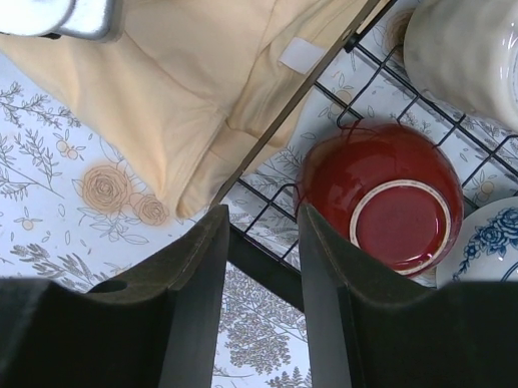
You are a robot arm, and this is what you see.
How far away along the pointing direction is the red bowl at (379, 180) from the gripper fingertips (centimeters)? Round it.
6 centimeters.
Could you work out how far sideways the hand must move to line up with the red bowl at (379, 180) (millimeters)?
Right: 67 millimeters.
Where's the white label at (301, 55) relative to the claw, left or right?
Right.
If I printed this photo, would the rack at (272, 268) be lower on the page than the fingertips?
Yes.
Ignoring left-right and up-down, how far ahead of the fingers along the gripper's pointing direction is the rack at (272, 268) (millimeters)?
46 millimeters.
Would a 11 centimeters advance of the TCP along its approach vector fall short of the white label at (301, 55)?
Yes.
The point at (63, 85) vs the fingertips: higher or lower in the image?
Higher.
